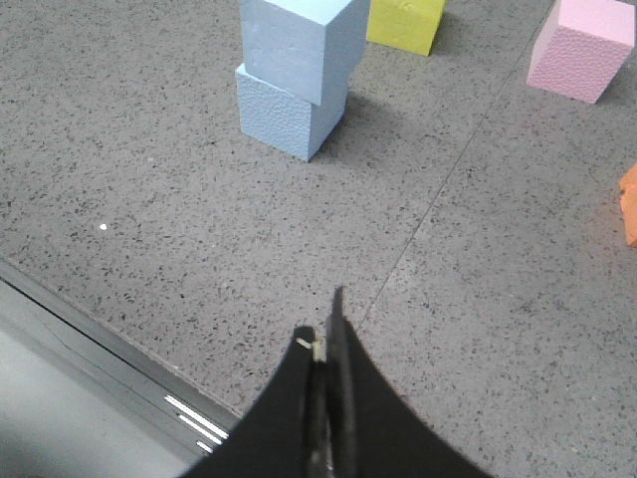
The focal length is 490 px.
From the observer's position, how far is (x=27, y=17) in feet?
1.44

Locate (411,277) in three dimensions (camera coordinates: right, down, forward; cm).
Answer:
(6.3, 3.2, 31.9)

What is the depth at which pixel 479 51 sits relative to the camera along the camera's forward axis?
0.46 m

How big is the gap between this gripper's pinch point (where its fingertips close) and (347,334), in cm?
1.4

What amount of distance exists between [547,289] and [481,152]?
0.12 m

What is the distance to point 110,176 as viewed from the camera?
0.35m

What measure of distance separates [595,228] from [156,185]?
0.31 meters

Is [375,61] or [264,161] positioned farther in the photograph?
[375,61]

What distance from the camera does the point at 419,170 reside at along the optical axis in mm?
371

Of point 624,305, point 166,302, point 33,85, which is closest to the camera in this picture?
point 166,302

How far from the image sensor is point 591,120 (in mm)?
414

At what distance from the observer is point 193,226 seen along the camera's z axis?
329 millimetres

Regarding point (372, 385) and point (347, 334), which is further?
point (347, 334)

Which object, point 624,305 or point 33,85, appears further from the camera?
point 33,85

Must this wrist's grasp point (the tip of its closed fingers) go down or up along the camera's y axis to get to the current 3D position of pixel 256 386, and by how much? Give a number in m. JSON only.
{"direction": "down", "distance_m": 0.057}

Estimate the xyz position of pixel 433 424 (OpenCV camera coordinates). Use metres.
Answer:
(0.064, 0.107, 0.269)

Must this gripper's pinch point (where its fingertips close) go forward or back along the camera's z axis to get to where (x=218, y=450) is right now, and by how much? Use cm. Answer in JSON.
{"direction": "back", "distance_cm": 4.8}

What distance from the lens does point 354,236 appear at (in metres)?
0.33

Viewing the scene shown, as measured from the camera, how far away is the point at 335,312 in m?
0.12

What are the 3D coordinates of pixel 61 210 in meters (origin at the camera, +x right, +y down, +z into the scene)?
(-0.170, -0.011, 0.329)

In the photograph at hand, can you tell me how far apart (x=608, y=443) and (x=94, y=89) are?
1.399 ft

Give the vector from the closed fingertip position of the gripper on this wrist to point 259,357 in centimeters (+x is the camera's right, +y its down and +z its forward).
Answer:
(-3.5, 4.3, 16.7)

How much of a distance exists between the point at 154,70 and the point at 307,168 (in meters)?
0.16

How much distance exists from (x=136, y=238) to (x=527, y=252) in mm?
261

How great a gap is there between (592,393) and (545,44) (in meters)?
0.28

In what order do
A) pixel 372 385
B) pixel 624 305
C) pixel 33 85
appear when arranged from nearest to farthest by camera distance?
pixel 372 385, pixel 624 305, pixel 33 85

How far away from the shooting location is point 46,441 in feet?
3.19
